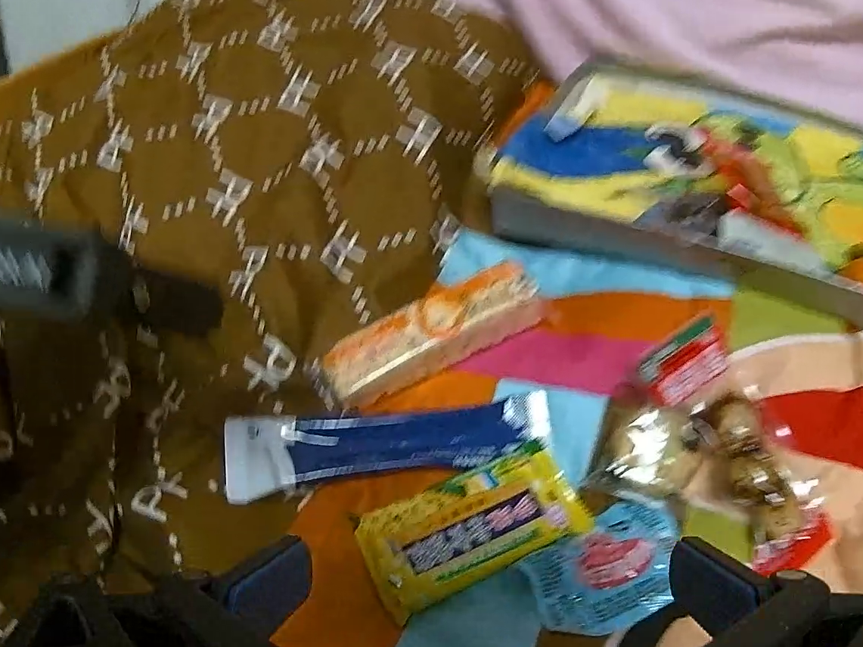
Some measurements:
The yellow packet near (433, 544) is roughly 0.051m across.
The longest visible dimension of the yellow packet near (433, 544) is 0.109m.
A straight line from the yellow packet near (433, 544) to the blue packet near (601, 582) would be 0.081m long.
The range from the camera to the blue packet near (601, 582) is 0.252m.
